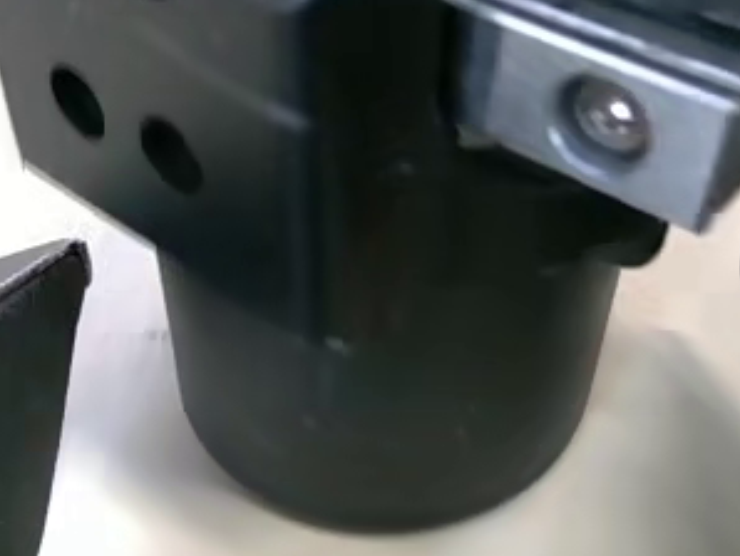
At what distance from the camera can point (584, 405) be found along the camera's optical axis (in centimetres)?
11.0

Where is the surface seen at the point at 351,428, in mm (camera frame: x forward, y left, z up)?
(90, 2, -13)

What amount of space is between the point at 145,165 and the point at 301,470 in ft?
0.126

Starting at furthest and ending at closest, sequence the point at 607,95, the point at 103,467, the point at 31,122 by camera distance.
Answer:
the point at 103,467, the point at 31,122, the point at 607,95

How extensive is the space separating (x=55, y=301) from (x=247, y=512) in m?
0.031

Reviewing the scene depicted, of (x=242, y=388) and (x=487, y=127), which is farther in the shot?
(x=242, y=388)

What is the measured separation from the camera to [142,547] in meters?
0.100

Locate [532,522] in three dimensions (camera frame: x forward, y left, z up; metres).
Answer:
(0.104, -0.017, -0.025)

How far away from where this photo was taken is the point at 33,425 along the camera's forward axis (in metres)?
0.082

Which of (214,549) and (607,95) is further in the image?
(214,549)

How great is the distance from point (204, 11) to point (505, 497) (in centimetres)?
6.5

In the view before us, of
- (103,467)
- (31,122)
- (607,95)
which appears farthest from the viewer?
(103,467)

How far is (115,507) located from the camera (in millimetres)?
103

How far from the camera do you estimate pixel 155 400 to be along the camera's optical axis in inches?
4.40

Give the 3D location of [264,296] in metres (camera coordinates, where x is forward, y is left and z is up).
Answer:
(0.070, 0.008, -0.001)

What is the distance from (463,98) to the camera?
64 millimetres

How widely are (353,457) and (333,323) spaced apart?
1.10 inches

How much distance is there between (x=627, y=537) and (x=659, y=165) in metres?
0.056

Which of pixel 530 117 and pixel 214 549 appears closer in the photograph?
pixel 530 117

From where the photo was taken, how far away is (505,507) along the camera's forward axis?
0.105 meters

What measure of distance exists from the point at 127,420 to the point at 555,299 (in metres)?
0.051

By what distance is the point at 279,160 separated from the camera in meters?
0.062

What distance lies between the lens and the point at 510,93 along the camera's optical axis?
62mm
